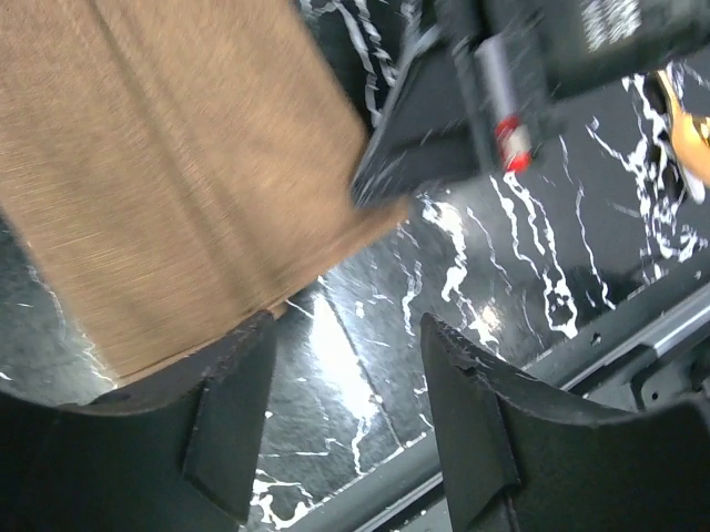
Is the closest approach of the TCP's axis to the olive-brown soft cloth napkin located at (183, 135) within 4cm? Write 1 for yes and 0 for no.
0
What is the Euclidean distance from the gripper fingertips to the spoon located at (689, 128) in cm?
29.7cm
Distance from the jaw tips to the olive-brown soft cloth napkin located at (183, 135) along the approach axis in cm?
9.9cm
